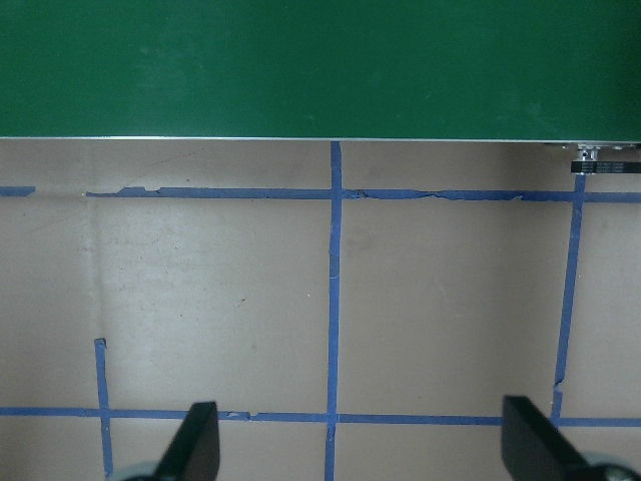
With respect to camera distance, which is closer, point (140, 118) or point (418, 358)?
point (140, 118)

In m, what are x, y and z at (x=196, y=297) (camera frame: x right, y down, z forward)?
(-0.133, 0.060, 0.484)

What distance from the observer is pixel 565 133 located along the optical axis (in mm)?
379

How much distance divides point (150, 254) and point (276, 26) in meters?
0.26

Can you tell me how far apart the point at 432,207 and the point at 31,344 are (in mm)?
448

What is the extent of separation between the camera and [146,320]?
0.49 meters

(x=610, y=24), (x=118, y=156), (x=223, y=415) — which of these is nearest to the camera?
(x=610, y=24)

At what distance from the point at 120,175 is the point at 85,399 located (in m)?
0.25

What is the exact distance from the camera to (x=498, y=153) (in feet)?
1.49

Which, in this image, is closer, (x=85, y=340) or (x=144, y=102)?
(x=144, y=102)

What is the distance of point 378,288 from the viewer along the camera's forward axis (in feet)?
1.57

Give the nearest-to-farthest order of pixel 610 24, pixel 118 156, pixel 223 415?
pixel 610 24
pixel 118 156
pixel 223 415

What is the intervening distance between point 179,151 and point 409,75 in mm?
233

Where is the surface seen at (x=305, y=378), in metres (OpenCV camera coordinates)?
(-0.020, 0.149, 0.497)

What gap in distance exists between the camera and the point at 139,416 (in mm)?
508

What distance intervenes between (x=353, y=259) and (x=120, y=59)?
0.901ft

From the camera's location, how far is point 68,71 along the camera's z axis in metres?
0.38

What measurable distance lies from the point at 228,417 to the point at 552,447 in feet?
1.47

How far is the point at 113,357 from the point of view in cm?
49.7

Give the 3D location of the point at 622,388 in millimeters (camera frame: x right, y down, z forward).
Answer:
(319, 159, 493)

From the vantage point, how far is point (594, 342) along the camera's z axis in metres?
0.48

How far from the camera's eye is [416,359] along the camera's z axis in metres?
0.49

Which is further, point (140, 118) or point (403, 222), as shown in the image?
point (403, 222)
